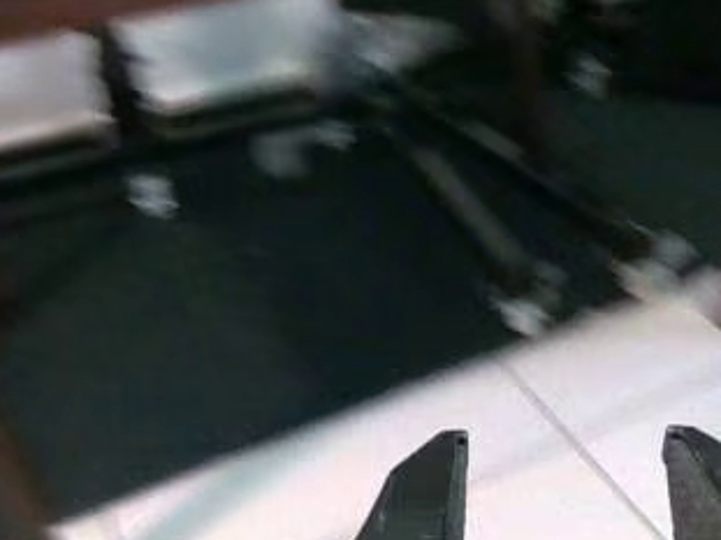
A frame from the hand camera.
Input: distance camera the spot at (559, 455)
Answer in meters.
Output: ~1.109 m
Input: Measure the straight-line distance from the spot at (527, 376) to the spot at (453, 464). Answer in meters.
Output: ~1.148 m
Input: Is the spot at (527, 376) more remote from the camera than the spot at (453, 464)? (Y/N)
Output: Y
